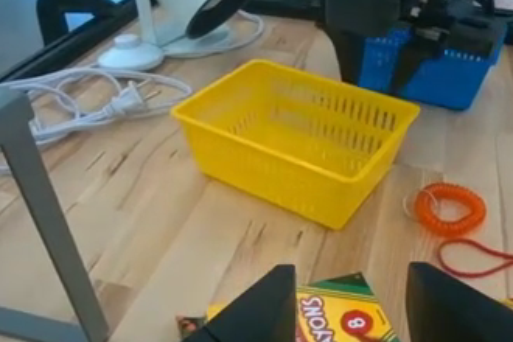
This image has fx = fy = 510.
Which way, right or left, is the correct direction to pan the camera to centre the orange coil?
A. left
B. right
B.

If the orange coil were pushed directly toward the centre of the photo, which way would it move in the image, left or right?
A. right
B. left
B.

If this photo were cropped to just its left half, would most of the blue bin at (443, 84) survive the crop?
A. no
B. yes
A.

